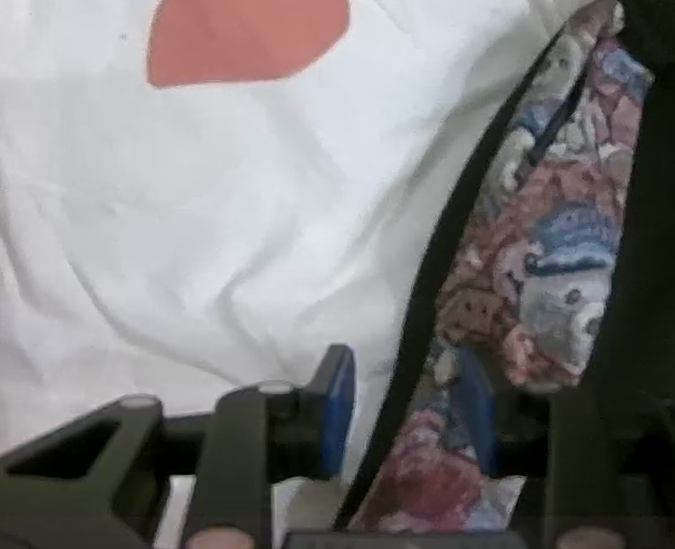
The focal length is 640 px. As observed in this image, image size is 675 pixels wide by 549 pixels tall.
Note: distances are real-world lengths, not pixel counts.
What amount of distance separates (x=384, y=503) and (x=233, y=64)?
0.15 metres

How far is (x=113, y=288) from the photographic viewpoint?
0.20m

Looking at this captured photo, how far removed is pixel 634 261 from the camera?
0.604 ft

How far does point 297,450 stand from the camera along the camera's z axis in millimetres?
102

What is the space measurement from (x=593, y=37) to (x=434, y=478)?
0.16 metres

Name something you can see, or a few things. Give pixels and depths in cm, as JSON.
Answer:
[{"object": "bear-print panel", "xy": [541, 225], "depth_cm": 17.8}, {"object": "white bedding", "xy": [116, 140], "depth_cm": 20.2}]

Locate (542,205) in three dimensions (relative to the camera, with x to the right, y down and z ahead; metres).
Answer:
(0.061, -0.020, 0.181)

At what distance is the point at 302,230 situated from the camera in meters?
0.20

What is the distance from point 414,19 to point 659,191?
109 millimetres

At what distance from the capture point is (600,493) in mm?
72

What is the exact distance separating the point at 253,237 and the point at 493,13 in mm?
130

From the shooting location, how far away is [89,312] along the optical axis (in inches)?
7.77

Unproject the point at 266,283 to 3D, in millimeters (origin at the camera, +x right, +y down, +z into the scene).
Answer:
(-22, 3, 196)

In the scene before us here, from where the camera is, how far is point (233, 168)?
7.93 inches

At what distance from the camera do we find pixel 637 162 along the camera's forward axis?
0.629 feet
